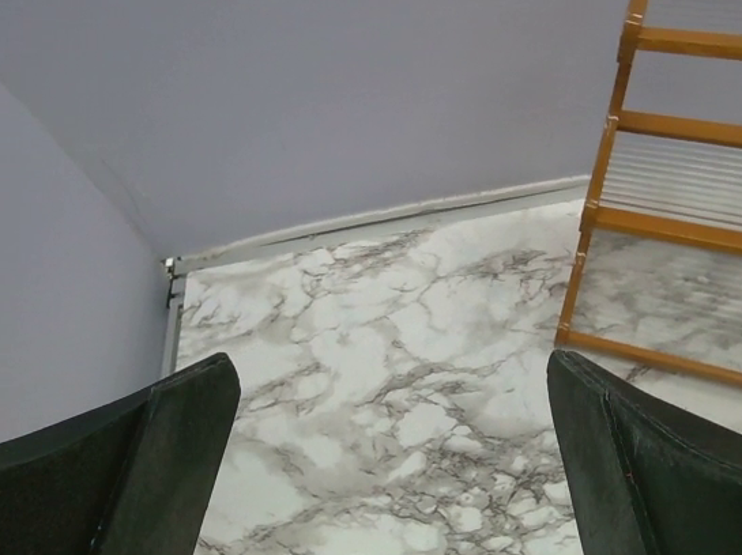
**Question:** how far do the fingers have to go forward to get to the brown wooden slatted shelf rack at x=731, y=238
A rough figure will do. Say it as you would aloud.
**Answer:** Twenty-two centimetres

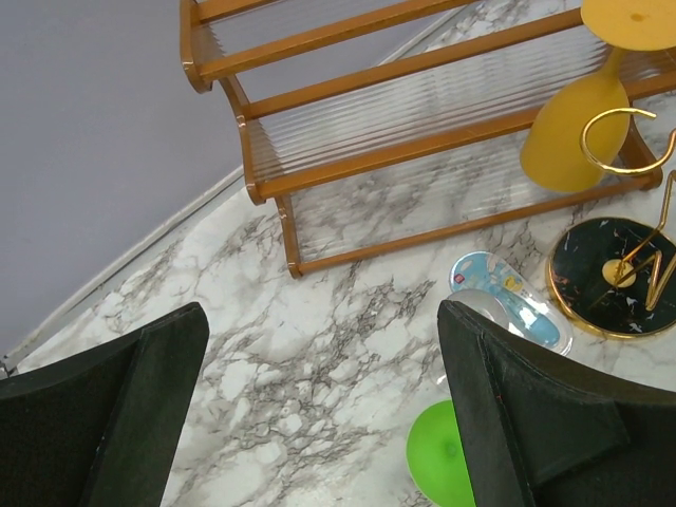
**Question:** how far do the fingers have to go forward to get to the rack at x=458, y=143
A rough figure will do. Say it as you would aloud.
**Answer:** Thirty centimetres

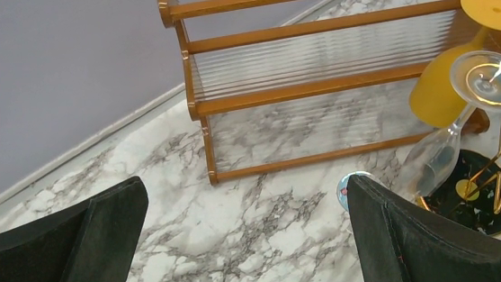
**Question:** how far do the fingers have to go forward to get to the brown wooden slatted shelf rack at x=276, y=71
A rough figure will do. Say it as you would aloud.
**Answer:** Thirty-five centimetres

